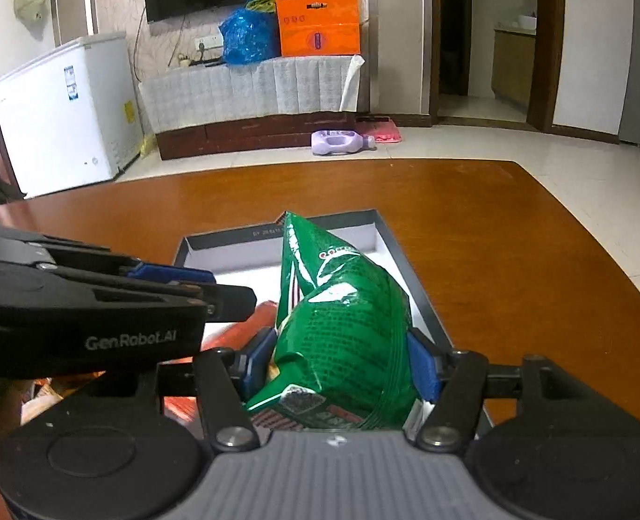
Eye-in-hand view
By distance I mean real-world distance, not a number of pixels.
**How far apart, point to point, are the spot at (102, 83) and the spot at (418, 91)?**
1.92 m

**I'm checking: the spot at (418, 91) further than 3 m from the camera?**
No

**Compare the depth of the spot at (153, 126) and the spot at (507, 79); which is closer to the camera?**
The spot at (153, 126)

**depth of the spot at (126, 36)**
1.73 m

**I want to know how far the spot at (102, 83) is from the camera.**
1.50 m

